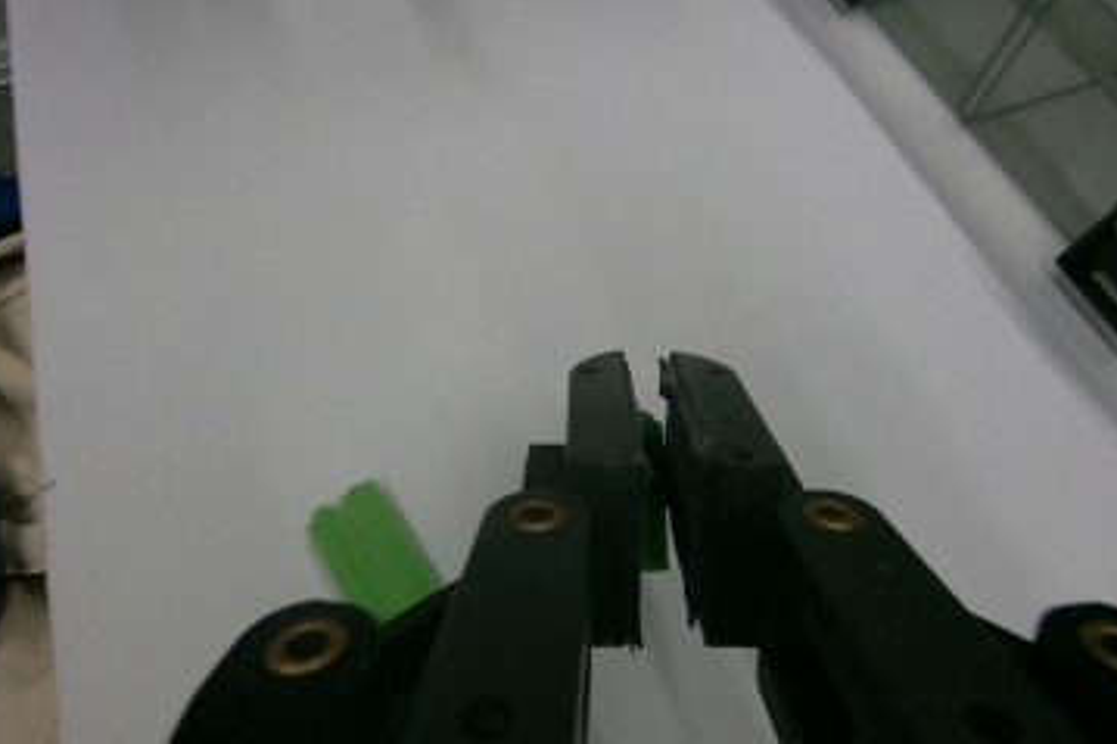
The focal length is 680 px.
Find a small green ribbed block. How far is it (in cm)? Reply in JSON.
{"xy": [365, 536], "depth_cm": 12.0}
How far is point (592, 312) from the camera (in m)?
0.146
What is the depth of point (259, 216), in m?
0.154
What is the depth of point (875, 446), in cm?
13.4
